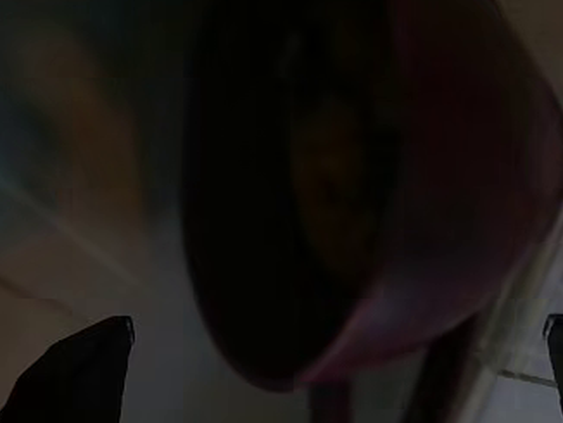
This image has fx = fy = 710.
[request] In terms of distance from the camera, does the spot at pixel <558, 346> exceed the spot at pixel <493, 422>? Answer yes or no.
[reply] no
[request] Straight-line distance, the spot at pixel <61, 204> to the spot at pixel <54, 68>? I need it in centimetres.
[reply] 3.4 centimeters
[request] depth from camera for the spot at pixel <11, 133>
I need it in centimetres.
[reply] 17.5 centimeters
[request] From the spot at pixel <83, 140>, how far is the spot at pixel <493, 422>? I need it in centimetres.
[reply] 24.1 centimeters
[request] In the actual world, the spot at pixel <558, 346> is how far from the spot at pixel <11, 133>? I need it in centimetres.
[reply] 13.5 centimeters
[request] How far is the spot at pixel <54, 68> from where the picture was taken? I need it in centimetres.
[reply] 18.0 centimeters
